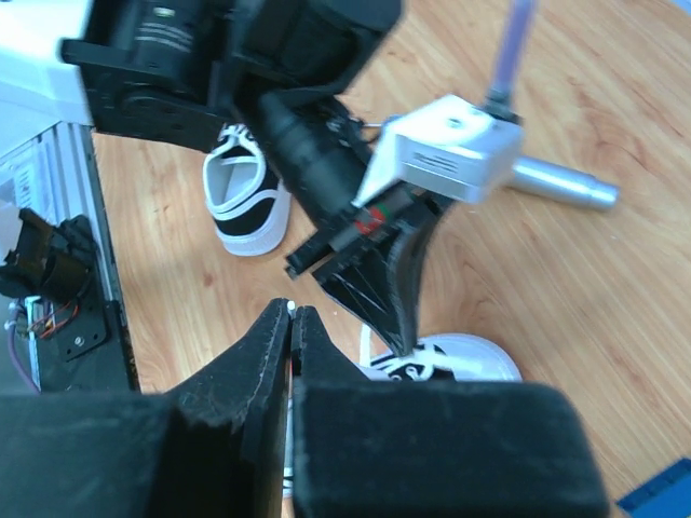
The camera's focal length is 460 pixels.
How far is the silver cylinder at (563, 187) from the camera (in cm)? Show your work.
Real size ≈ 3.1 cm
Edge pixels: (560, 202), (569, 168)
Size in the image = √((569 - 560)² + (202 - 168)²) = 35 px
Distance = focal length × real size / size in the image = 460 × 3.1 / 35 = 40.7 cm
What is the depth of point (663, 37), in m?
0.478
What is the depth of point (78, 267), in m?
0.577
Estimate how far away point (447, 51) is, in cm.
56.1
